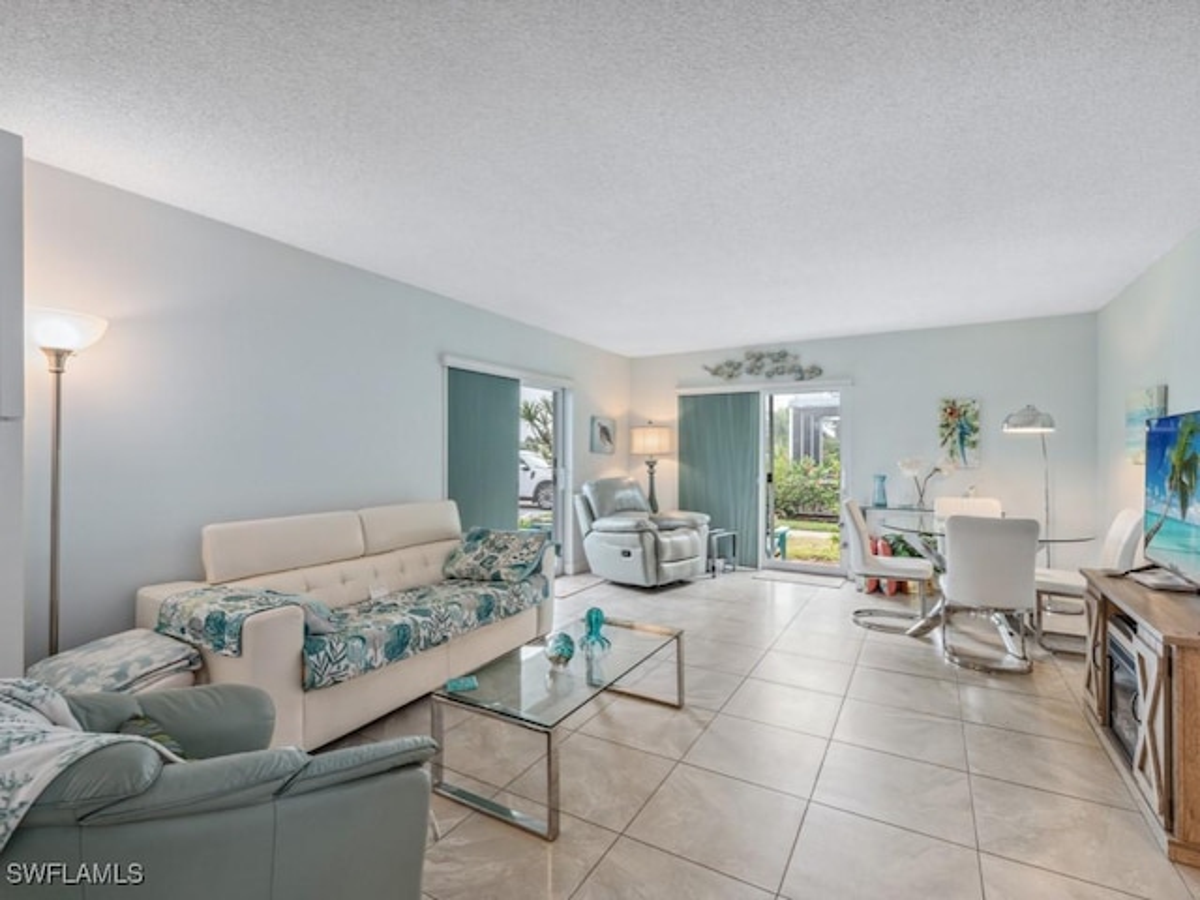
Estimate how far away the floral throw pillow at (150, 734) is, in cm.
141.3
